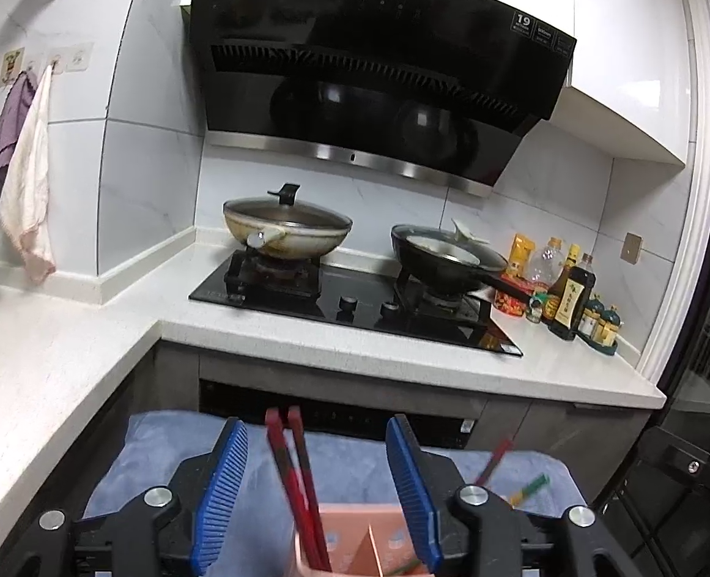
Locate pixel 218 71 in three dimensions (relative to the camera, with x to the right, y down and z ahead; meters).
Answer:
(-0.344, -0.591, 0.840)

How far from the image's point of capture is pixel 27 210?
468 millimetres

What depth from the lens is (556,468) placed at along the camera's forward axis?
0.528m

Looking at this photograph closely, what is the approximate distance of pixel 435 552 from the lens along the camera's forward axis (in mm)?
61

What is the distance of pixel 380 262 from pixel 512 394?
62.0cm

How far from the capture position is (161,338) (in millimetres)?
636

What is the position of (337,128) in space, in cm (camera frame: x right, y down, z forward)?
(-3.9, -45.3, 99.5)

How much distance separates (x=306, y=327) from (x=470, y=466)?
0.395 metres

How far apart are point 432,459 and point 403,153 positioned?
1.058 metres

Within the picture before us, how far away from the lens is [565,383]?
735 mm

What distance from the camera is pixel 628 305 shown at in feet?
3.399

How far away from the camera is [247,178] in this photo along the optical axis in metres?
1.120

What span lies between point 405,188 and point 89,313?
951 mm

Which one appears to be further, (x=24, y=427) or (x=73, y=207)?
(x=73, y=207)

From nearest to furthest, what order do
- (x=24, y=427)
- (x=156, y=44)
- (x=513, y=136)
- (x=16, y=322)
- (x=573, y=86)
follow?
(x=24, y=427) < (x=16, y=322) < (x=156, y=44) < (x=573, y=86) < (x=513, y=136)

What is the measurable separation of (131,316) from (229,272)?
28.6 centimetres

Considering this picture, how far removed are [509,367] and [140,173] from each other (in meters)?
0.904

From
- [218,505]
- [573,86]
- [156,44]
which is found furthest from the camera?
[573,86]

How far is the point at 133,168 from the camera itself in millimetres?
659

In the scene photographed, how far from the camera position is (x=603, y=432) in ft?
2.669

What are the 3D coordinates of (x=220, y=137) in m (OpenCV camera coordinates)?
(-0.391, -0.464, 1.019)

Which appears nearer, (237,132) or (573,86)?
(573,86)
